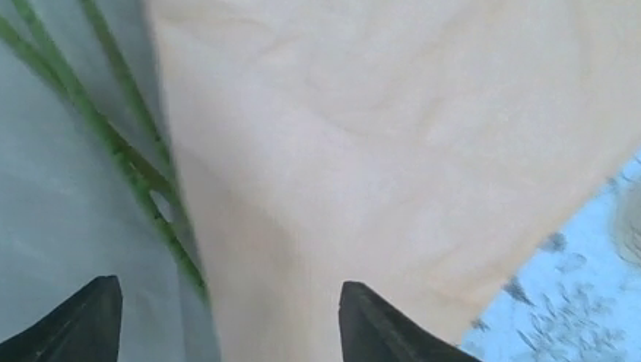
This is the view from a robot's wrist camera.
What depth does the camera see the point at (409,346) at? Roughly is fine.
=> about 4 inches
Of the two, the point at (66,270) and the point at (108,308), which one is farther back?
=> the point at (66,270)
Taking depth into account, what's the distance between the point at (427,0) and the point at (66,270)? Roughly is fine.
=> about 6 inches
Depth to the point at (286,73), please. Roughly is fine.
=> about 8 inches
